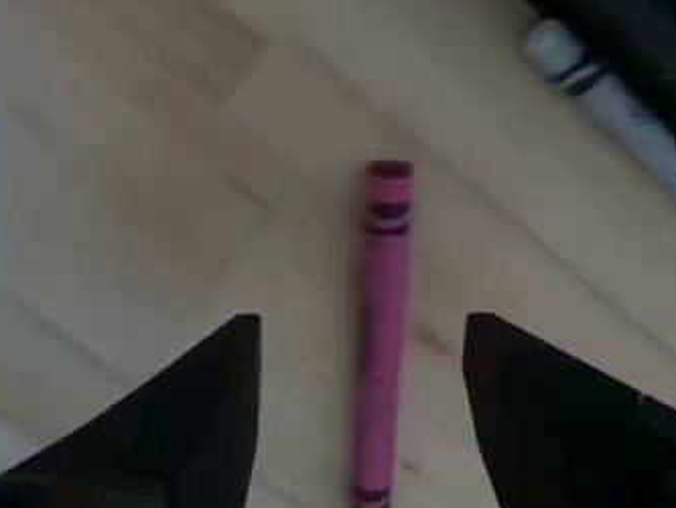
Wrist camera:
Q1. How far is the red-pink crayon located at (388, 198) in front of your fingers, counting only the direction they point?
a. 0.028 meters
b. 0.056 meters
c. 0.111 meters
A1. a

